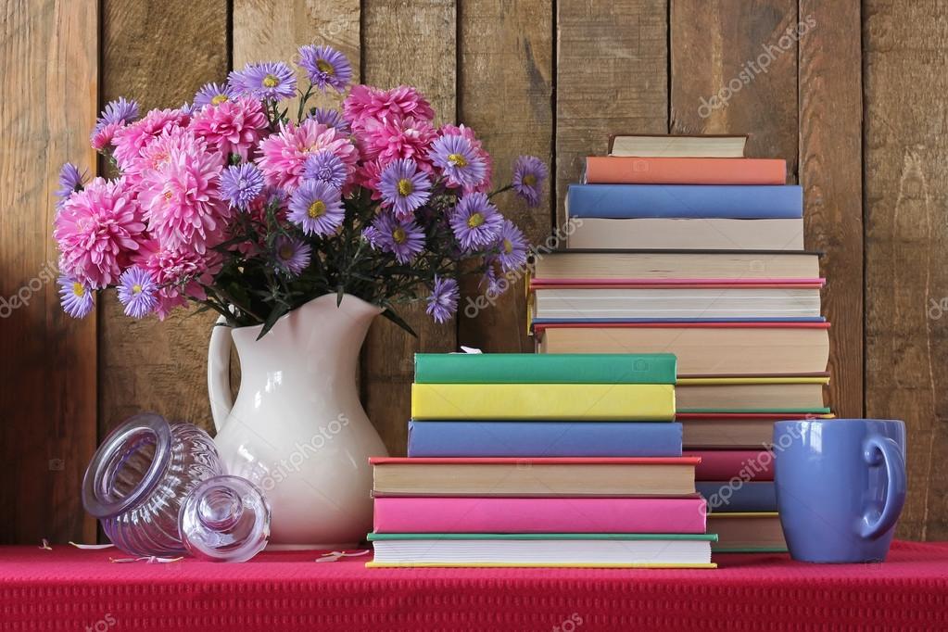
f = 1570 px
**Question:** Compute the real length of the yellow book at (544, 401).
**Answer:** Estimated 7.5 inches.

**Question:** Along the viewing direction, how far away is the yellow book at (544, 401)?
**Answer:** I'd estimate 45.2 inches.

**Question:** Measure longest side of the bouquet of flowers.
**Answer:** I'd guess 15.1 inches.

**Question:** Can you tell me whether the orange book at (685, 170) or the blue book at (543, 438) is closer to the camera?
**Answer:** That would be the blue book.

